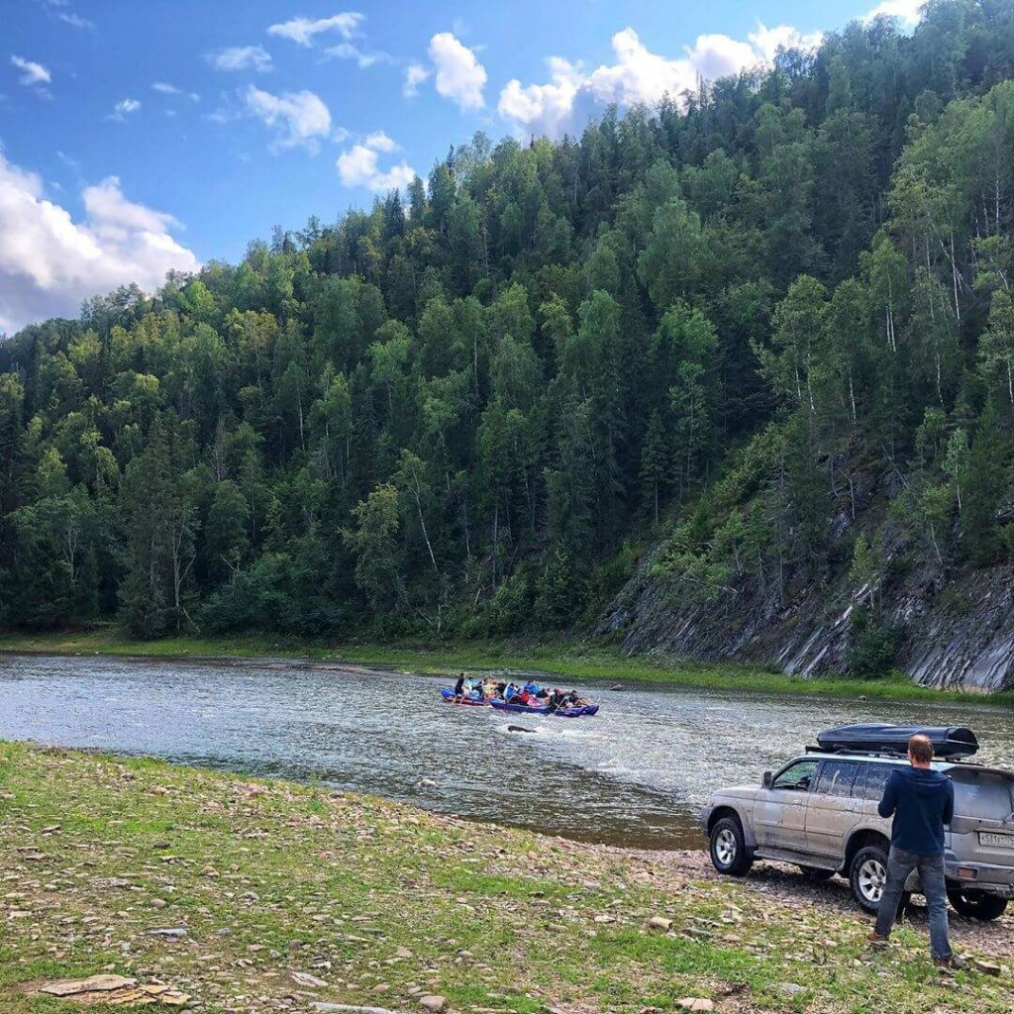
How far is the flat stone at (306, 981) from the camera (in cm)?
870.3
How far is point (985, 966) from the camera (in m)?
11.141
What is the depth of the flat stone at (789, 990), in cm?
953.9
